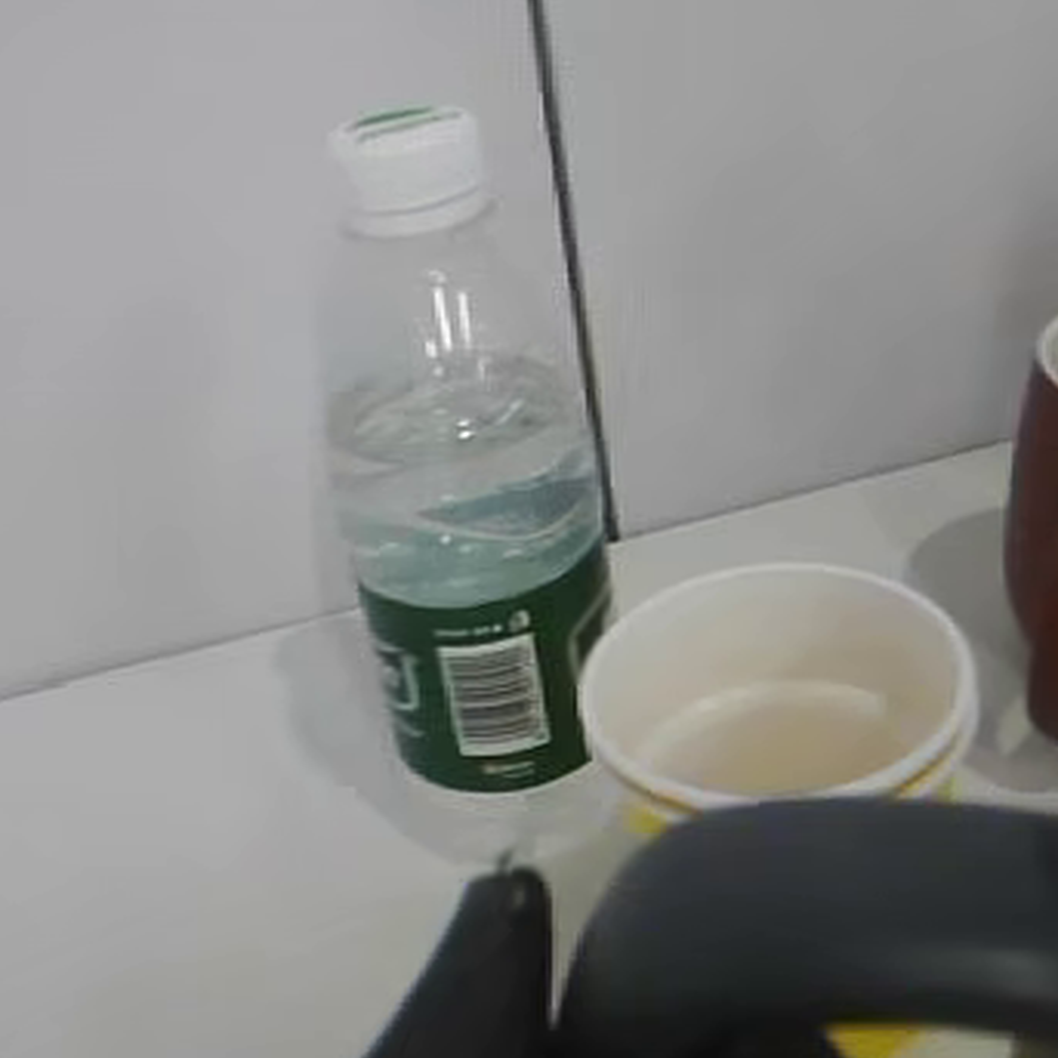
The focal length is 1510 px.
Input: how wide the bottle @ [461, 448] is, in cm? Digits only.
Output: 6
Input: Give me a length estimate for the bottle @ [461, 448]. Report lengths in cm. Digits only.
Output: 15
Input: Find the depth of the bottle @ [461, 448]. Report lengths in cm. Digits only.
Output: 32
